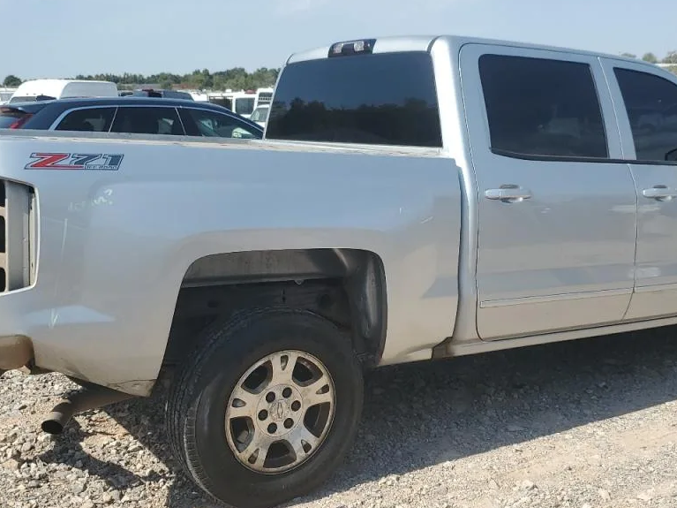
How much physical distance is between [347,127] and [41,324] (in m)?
2.20

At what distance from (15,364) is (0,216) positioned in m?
0.56

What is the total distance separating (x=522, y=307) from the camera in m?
4.38

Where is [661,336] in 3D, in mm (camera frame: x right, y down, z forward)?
(2468, 626, 6526)

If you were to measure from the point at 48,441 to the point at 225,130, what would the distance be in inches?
299

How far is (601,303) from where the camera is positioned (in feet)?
15.4

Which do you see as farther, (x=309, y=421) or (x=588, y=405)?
(x=588, y=405)

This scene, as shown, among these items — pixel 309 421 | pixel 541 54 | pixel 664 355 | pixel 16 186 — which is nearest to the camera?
pixel 16 186

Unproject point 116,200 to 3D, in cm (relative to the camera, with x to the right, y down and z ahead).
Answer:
(-82, -19, 331)

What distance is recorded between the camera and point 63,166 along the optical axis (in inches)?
128

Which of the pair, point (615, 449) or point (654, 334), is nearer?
point (615, 449)

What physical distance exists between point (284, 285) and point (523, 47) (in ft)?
5.99

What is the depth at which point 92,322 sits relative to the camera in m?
3.35

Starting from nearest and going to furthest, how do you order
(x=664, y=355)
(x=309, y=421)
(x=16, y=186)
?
(x=16, y=186), (x=309, y=421), (x=664, y=355)

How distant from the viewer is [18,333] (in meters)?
3.30

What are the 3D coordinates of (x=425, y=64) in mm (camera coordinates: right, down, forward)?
(443, -951, 4420)

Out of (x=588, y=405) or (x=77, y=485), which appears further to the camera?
(x=588, y=405)

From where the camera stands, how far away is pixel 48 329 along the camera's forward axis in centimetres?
331

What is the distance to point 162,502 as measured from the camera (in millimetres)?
3875

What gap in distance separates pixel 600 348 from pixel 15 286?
4.22 m

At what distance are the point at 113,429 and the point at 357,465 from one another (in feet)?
4.32

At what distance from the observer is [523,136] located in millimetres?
4414

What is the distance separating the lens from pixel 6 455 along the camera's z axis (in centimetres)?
430
